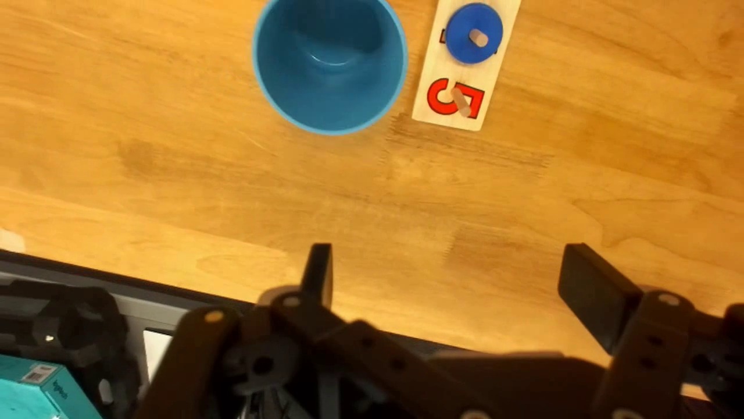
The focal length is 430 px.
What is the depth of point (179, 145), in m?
0.356
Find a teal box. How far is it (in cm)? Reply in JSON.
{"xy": [43, 386], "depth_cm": 71.9}
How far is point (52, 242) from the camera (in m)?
0.407
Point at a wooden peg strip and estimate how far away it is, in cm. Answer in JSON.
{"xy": [447, 113], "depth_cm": 32.2}
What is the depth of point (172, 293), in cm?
44.9
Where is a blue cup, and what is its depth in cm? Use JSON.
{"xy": [334, 99], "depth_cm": 29.4}
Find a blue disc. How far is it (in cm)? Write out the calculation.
Location: (464, 49)
Opposite edges: (444, 33), (502, 33)
Apparent size = 502 − 444 = 58 px
Actual size ≈ 3.8 cm
Distance = focal length × actual size ÷ apparent size = 430 × 3.8 ÷ 58 = 28.2 cm
